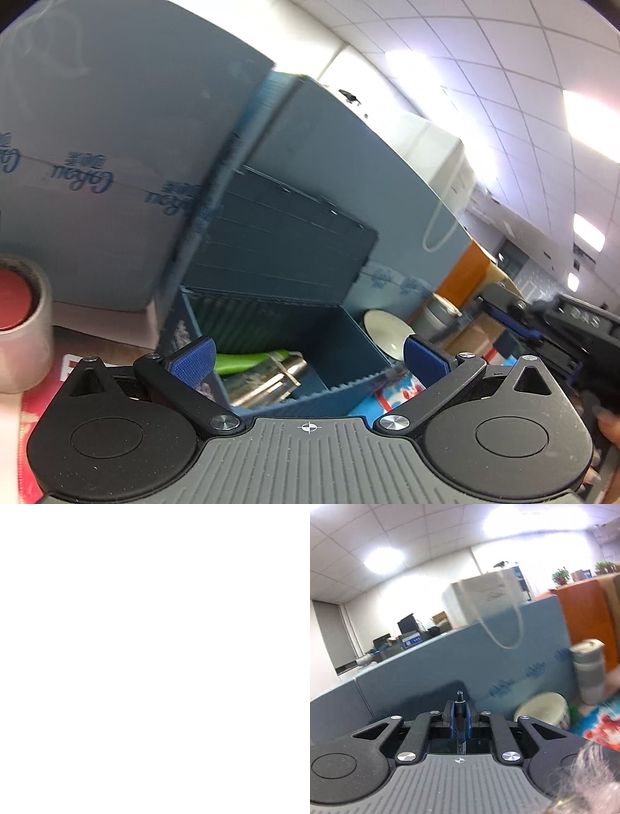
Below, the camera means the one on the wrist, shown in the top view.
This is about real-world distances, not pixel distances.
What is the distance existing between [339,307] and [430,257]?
18.8cm

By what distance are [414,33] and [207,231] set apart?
3150 mm

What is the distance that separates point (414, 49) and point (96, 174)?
3.415 meters

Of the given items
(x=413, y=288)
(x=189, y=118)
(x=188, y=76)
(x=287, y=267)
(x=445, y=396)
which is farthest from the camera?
(x=413, y=288)

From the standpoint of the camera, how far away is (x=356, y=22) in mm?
2395

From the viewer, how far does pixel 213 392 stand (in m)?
0.158

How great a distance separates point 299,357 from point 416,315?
1.086 feet

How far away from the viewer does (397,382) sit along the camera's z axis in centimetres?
38.4

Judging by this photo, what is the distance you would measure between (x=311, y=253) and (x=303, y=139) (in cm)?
10.5

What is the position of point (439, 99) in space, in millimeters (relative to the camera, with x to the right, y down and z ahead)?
(1733, -2274, 3143)

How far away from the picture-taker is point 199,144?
19.6 cm

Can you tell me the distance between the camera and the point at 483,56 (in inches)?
65.33

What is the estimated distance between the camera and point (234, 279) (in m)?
0.229

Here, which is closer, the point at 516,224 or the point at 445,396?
the point at 445,396

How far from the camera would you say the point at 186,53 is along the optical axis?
0.473 feet

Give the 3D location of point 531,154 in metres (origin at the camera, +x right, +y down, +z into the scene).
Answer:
(2.641, -1.361, 2.520)

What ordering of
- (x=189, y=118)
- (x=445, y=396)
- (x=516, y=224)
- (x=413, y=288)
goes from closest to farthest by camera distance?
1. (x=445, y=396)
2. (x=189, y=118)
3. (x=413, y=288)
4. (x=516, y=224)

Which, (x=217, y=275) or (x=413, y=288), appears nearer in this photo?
(x=217, y=275)

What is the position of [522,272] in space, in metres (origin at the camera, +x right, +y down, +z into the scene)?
(4.709, 0.105, 5.225)

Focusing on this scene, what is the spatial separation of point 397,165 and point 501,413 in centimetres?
27.1

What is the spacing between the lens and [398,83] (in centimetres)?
345.0

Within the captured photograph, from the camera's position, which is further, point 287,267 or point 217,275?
point 287,267

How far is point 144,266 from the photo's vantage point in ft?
0.772
